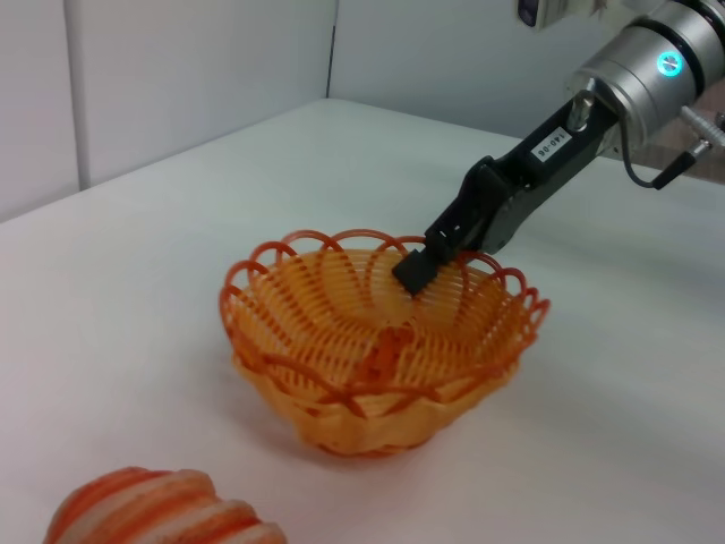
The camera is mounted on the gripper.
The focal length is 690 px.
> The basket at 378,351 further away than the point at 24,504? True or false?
True
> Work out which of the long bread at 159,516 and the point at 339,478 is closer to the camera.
The long bread at 159,516
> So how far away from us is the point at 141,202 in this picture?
Roughly 49cm
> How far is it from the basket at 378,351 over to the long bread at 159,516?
Roughly 15cm
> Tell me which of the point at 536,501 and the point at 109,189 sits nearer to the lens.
The point at 536,501
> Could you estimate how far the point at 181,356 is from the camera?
Roughly 33cm
